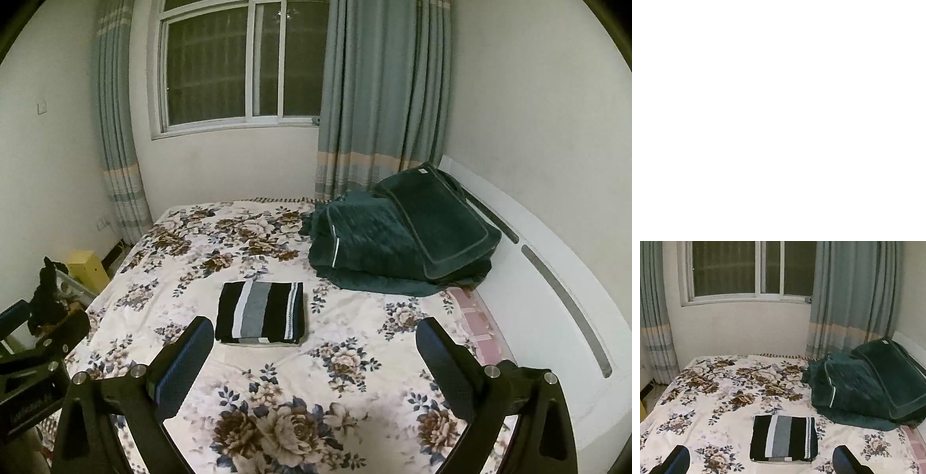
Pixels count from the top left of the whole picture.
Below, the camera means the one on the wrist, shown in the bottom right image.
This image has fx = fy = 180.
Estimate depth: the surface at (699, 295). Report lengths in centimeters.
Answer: 174.5 cm from the camera.
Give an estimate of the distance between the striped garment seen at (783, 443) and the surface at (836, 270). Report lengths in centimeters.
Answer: Just about 150.9 cm.
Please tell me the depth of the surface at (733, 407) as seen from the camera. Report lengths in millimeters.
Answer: The surface at (733, 407) sits about 968 mm away.
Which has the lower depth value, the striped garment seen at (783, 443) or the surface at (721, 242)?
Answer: It looks like the striped garment seen at (783, 443) is nearer.
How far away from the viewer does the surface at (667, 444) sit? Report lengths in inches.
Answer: It's about 26.4 in away.
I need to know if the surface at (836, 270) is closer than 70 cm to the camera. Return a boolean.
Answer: False
